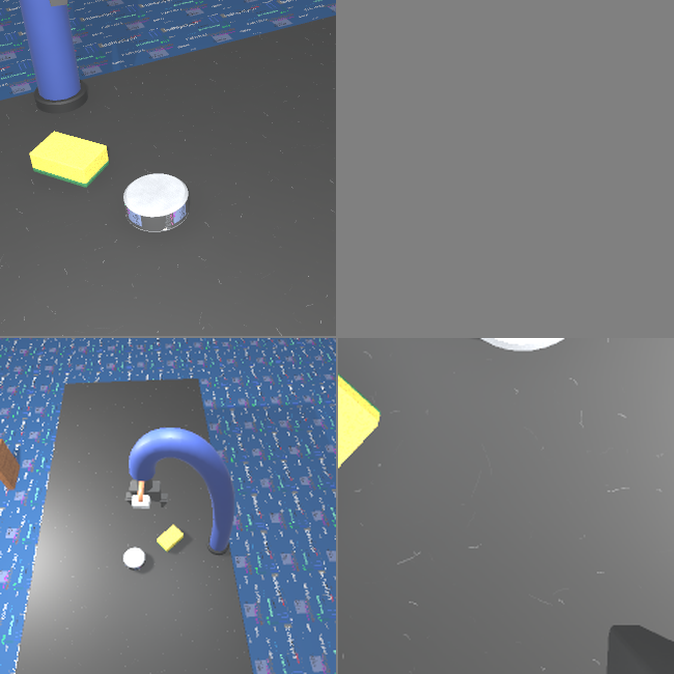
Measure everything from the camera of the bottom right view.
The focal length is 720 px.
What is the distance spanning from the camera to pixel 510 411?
447 millimetres

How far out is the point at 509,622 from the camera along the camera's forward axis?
0.492m

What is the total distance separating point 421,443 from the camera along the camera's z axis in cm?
44.7

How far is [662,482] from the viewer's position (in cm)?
47.3

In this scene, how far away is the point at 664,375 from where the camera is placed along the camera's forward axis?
451mm

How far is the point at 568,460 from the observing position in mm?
461
